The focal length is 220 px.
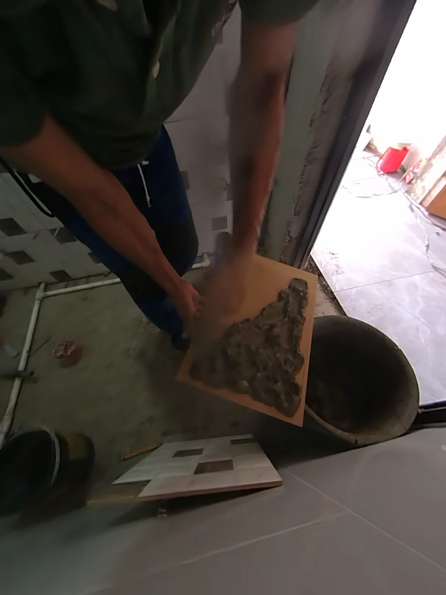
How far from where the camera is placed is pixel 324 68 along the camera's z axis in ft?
1.751

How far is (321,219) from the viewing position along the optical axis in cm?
83.1

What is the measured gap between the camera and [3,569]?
63.4cm

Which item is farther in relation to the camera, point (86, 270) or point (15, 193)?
point (86, 270)

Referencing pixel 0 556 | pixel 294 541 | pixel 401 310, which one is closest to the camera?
pixel 294 541

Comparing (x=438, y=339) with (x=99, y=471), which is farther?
(x=438, y=339)

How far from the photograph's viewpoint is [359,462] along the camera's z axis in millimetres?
463

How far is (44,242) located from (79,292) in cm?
28.1

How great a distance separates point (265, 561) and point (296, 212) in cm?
95.3

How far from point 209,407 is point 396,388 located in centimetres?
59.7

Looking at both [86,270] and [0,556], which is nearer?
[0,556]

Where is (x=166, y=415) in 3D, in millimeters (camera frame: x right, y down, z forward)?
(-212, 443, 811)

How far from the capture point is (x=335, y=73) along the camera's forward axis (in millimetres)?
524

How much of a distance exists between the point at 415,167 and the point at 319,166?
57.63 inches

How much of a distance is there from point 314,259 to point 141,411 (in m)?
1.064

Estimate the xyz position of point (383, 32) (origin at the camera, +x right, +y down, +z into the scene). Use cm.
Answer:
(33.2, -54.9, 44.9)

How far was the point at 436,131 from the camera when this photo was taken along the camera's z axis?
3.995 ft

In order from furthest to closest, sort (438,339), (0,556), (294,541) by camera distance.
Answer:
(438,339) → (0,556) → (294,541)

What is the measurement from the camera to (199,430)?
0.782 m

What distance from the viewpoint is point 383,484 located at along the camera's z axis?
0.427 m

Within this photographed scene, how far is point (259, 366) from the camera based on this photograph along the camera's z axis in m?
0.522

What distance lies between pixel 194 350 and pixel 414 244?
1352mm

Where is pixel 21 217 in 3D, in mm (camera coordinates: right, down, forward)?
(-768, -306, 826)
